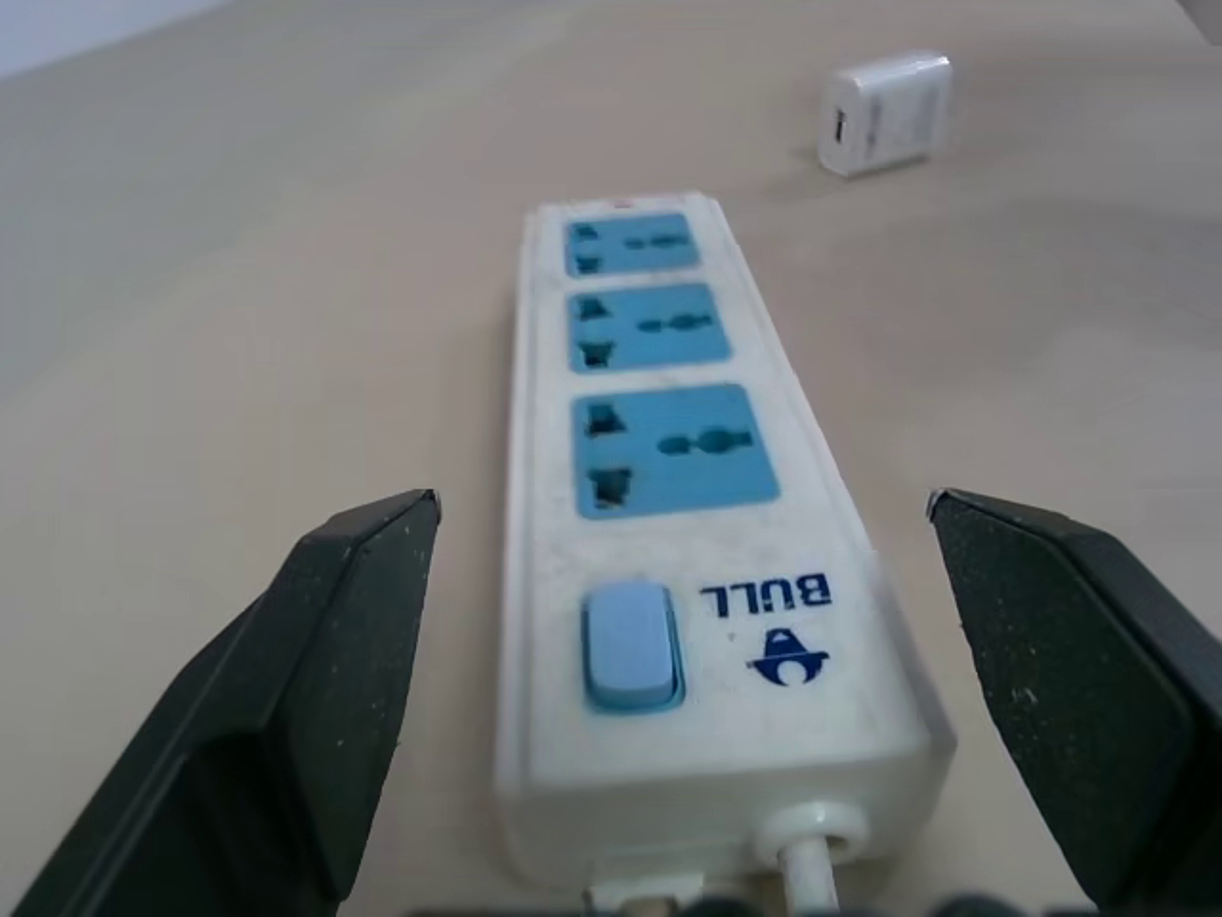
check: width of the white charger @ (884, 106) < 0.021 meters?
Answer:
No.
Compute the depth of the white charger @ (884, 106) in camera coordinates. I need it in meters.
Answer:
0.255 meters.
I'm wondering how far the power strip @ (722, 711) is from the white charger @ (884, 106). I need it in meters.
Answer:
0.235 meters.
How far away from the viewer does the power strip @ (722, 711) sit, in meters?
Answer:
0.096 meters.
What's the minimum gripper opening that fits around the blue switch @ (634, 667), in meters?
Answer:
0.012 meters.
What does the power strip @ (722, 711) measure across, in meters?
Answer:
0.056 meters.
